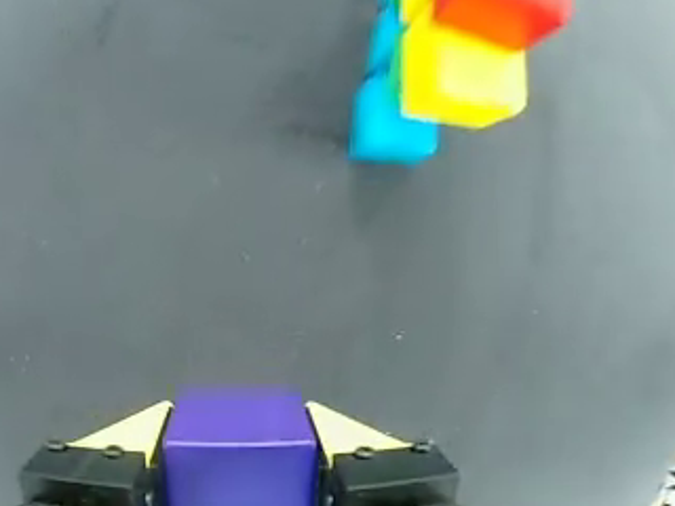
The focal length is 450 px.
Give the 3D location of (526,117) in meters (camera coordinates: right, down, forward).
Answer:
(0.107, -0.072, 0.221)

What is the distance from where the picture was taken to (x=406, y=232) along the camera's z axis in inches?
8.35

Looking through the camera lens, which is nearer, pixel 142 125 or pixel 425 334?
pixel 142 125

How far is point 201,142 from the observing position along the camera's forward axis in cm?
19.1

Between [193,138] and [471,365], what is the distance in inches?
7.13

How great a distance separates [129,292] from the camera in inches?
7.46

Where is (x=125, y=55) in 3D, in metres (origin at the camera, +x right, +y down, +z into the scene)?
(-0.098, -0.096, 0.180)

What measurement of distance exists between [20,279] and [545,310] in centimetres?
28.0

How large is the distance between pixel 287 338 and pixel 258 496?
120 mm

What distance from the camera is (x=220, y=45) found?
0.188 meters

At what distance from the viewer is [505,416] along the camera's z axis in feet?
0.763

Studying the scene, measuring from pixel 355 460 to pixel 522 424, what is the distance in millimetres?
199

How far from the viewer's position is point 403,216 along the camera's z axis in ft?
0.693

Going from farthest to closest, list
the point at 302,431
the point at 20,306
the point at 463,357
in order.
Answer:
the point at 463,357
the point at 20,306
the point at 302,431

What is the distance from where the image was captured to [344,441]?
0.090 metres

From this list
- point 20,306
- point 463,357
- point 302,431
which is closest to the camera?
point 302,431

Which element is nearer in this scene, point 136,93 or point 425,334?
point 136,93

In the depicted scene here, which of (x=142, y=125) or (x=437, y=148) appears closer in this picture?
(x=142, y=125)

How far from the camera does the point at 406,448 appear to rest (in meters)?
0.086

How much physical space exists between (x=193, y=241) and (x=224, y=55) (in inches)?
3.52

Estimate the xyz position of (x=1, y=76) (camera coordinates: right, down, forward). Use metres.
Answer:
(-0.168, -0.093, 0.166)

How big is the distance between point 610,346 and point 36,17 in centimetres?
38.6

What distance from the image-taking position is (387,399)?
218 mm
